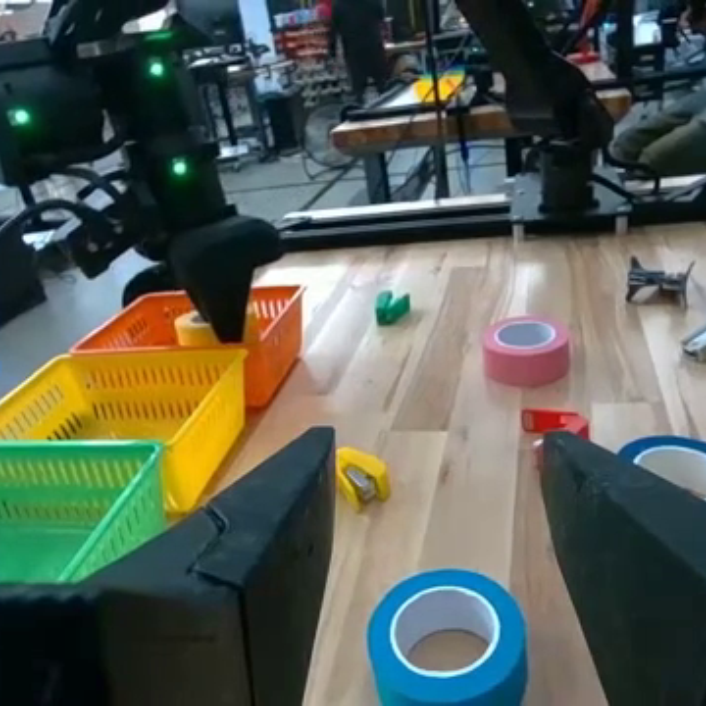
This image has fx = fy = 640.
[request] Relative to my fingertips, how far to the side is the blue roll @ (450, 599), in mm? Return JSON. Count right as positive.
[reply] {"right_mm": 17}
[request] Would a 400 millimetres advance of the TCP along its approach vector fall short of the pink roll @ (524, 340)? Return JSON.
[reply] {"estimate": false}
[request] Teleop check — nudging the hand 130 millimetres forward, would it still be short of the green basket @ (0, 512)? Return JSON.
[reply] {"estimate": true}
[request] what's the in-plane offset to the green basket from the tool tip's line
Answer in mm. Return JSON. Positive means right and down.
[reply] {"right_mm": -236, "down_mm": 157}
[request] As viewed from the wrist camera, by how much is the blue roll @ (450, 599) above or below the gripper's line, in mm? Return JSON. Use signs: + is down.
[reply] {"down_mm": 128}
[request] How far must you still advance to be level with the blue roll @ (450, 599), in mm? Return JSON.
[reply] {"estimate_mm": 116}
